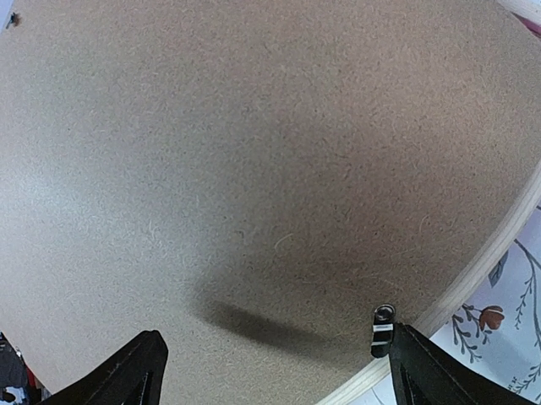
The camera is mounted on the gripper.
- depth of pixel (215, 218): 100 millimeters
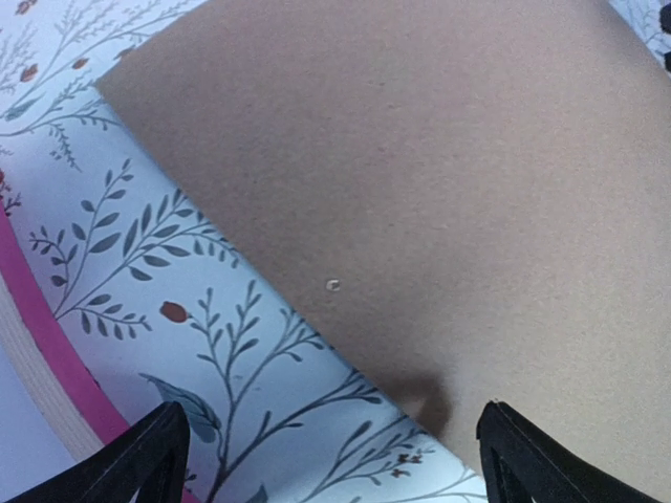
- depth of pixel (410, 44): 128 millimeters
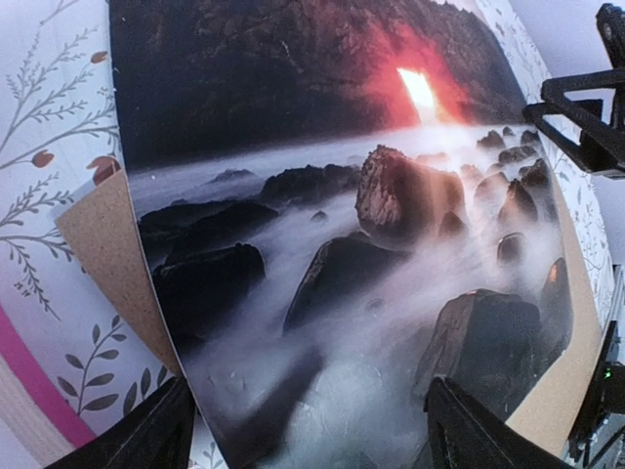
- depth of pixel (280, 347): 110 millimeters
